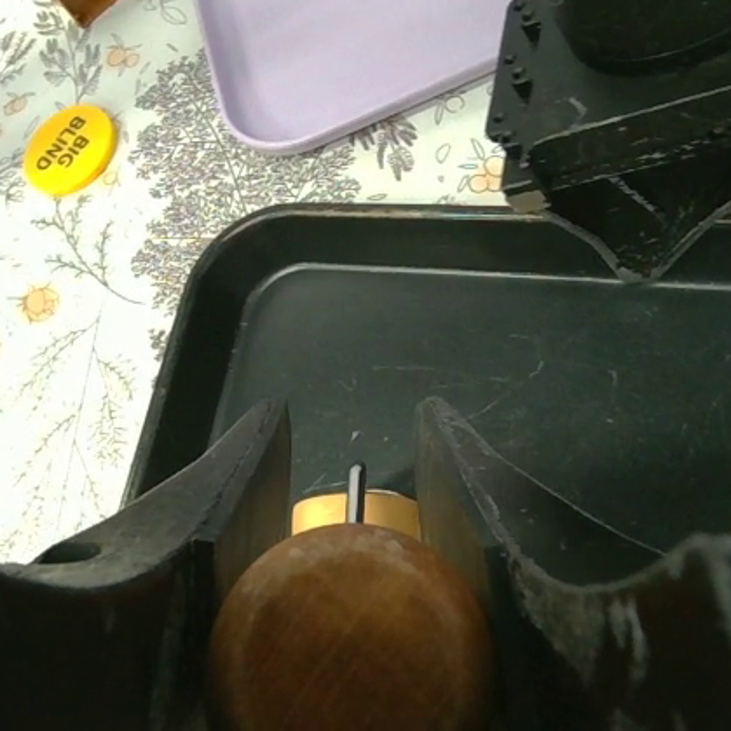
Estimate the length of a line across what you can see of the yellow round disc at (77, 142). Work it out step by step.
Physical span ~ 5.0 cm
Opposite edges: (34, 186), (107, 113)
Apparent span = sqrt((107 - 34)**2 + (186 - 113)**2) = 103 px
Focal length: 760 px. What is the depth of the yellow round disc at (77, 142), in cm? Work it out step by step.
Depth = focal length * physical span / apparent span = 760 * 5.0 / 103 = 36.9 cm
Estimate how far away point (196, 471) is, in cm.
10.3
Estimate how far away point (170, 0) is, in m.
0.395
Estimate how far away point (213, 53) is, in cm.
34.9
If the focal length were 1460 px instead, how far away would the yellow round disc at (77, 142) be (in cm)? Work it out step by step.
Depth = focal length * physical span / apparent span = 1460 * 5.0 / 103 = 70.9 cm
